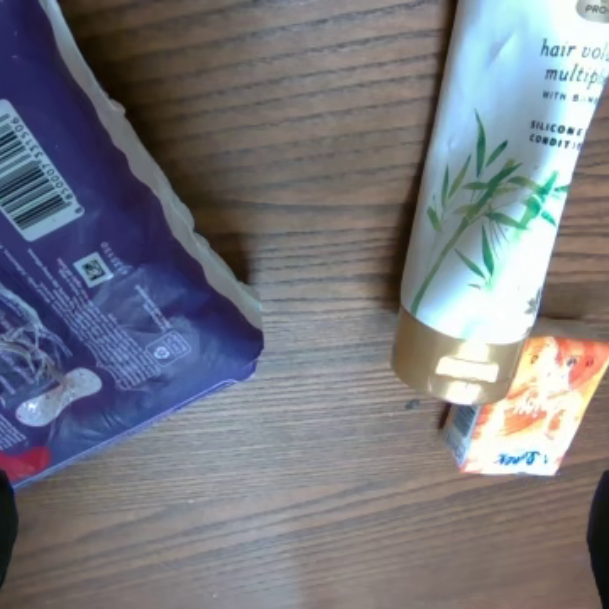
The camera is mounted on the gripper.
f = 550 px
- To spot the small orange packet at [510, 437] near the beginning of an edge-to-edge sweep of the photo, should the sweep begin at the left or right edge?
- right
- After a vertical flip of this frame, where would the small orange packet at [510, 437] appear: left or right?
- right
